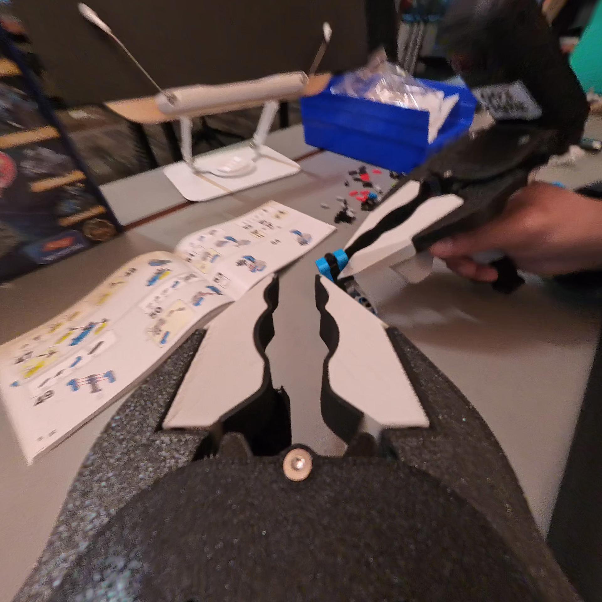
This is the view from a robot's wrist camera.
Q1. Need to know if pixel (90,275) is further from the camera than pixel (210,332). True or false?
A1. true

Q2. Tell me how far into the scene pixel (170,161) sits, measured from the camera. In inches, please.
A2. 84.9

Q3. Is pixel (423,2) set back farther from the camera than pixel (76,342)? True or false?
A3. true

